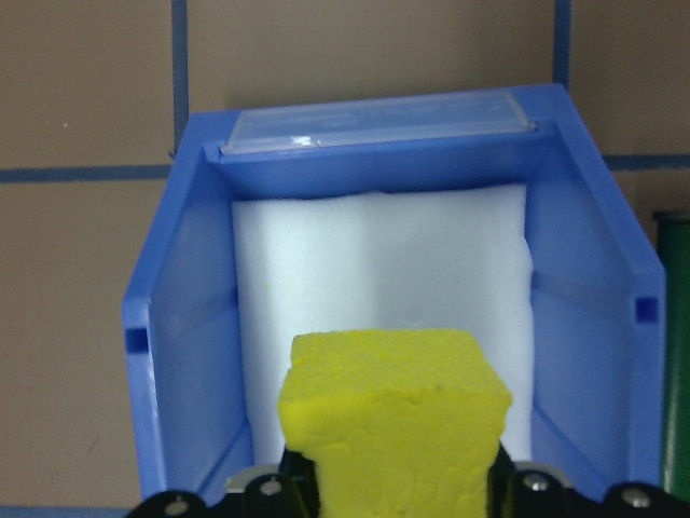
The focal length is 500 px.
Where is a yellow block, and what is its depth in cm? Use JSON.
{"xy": [396, 412], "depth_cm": 13.6}
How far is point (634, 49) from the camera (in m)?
0.304
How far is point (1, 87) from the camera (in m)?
0.332
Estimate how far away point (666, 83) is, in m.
0.304
